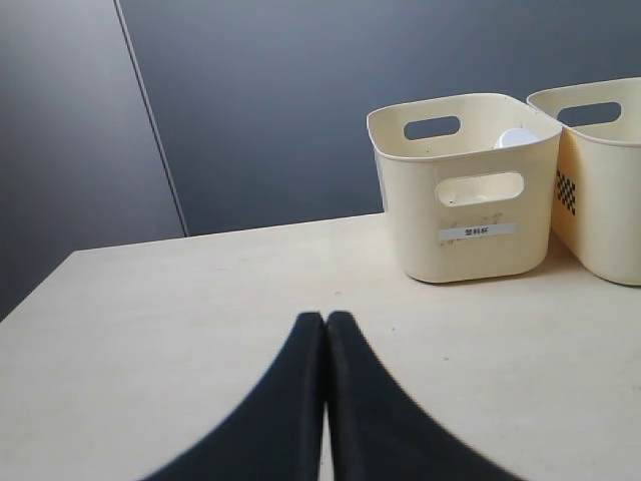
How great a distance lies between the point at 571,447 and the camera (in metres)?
0.334

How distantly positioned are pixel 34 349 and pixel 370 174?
0.697 meters

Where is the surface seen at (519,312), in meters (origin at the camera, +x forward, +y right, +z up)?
(0.478, 0.193, -0.090)

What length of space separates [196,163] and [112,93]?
21.2 cm

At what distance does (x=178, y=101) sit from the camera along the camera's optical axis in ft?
3.281

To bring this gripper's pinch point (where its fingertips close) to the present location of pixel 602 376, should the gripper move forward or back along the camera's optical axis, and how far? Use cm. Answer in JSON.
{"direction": "forward", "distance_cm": 26.9}

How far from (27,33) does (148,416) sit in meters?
0.849

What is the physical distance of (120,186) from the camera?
1071mm

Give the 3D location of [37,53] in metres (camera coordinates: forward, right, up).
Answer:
(0.967, -0.546, 0.320)

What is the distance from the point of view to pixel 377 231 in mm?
671

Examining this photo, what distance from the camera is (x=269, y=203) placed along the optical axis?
42.60 inches

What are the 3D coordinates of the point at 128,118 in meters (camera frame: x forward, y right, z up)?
(1.020, -0.391, 0.205)

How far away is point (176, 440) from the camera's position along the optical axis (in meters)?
0.393

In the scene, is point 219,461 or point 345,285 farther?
point 345,285

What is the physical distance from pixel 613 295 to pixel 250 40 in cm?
74.8

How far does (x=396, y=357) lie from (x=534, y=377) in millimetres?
112

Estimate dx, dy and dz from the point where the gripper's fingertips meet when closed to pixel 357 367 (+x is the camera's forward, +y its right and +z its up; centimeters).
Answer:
(-3.0, 0.5, 0.5)

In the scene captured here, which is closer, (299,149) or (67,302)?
(67,302)

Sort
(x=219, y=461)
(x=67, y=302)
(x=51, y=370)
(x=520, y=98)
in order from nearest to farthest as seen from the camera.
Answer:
1. (x=219, y=461)
2. (x=51, y=370)
3. (x=67, y=302)
4. (x=520, y=98)

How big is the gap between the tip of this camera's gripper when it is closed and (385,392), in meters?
0.040

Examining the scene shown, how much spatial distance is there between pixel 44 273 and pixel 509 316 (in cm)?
105.3

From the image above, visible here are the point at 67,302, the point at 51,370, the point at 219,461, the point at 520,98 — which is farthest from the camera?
the point at 520,98

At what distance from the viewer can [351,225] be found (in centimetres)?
70.2

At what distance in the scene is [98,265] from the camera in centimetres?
71.0

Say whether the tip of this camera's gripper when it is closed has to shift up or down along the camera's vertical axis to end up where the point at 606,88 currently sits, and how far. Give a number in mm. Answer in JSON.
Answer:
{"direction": "up", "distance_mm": 199}

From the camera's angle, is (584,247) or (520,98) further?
(520,98)

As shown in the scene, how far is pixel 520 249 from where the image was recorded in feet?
1.689
